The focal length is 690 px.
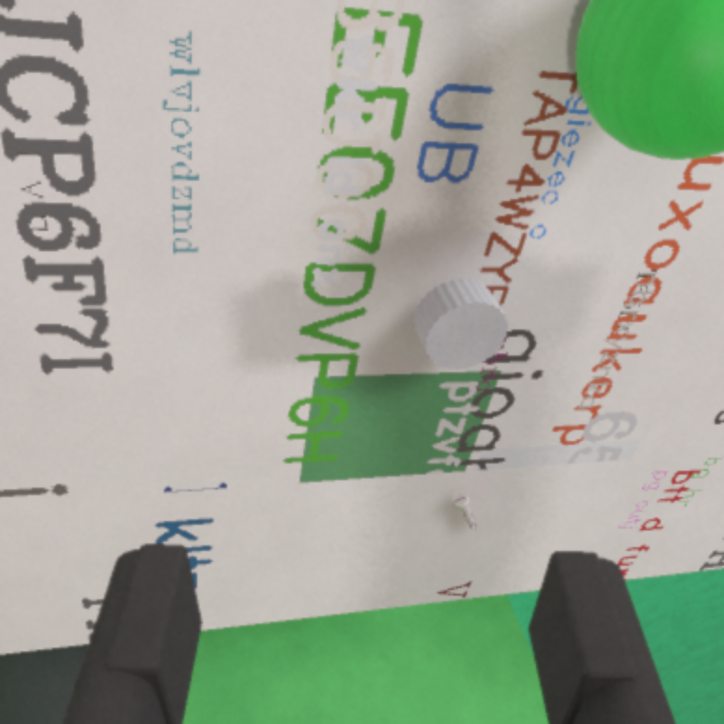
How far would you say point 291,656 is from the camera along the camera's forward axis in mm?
677

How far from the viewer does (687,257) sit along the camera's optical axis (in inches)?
10.58

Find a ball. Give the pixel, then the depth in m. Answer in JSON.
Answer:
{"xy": [702, 36], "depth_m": 0.155}

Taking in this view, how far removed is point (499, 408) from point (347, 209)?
124mm

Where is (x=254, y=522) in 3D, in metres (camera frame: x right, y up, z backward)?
(-0.049, -0.073, -0.314)

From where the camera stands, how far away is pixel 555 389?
0.301 m

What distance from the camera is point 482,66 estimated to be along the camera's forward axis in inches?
7.90

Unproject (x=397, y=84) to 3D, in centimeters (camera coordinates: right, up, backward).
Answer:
(1.0, 8.1, -19.8)

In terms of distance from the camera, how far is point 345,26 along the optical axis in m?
0.185

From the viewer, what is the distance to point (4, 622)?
0.320 meters

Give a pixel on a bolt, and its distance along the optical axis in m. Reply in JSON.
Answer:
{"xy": [464, 507], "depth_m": 0.330}

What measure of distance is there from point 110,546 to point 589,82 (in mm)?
260

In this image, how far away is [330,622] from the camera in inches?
27.97

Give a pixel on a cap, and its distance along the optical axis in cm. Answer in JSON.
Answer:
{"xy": [460, 324], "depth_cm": 24.4}

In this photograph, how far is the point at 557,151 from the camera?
0.225 meters
